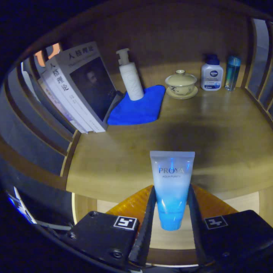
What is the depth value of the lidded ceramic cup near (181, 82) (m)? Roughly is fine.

0.25 m

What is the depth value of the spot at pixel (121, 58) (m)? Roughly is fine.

0.25 m

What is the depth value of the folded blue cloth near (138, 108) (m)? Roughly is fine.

0.31 m

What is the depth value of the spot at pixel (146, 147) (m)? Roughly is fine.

0.25 m

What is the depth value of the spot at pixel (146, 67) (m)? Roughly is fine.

0.30 m

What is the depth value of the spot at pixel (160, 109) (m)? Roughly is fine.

0.30 m

